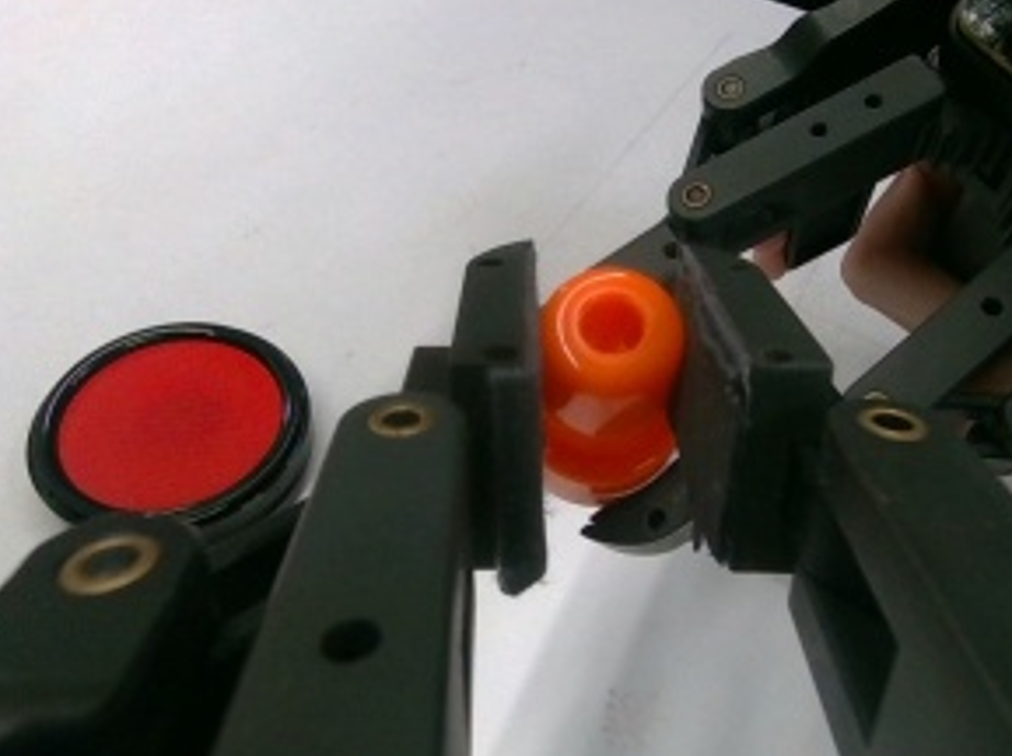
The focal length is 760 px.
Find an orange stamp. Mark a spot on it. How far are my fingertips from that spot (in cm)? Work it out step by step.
Where the fingertips would meet: at (586, 348), depth ≈ 10.8 cm
Orange stamp: at (611, 397), depth ≈ 10.1 cm
Ahead = object depth - fingertip depth = 10.1 - 10.8 = -0.7 cm
Right of the fingertips ≈ 0.3 cm
Down from the fingertips ≈ 0.7 cm
Total distance = √(ahead² + right² + down²) = √((-0.7)² + 0.3² + 0.7²) = 1.0 cm
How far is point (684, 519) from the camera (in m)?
0.117
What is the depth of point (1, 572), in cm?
18.0
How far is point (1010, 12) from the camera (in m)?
0.123
